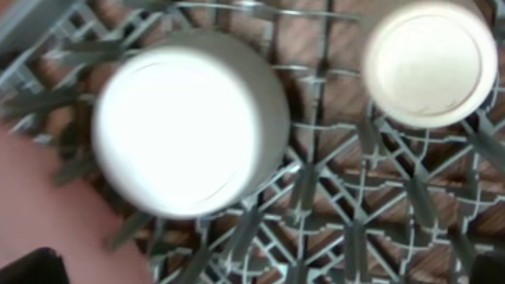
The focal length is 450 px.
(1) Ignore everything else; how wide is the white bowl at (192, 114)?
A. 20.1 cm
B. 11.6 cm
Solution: B
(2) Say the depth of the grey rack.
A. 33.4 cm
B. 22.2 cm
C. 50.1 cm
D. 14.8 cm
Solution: A
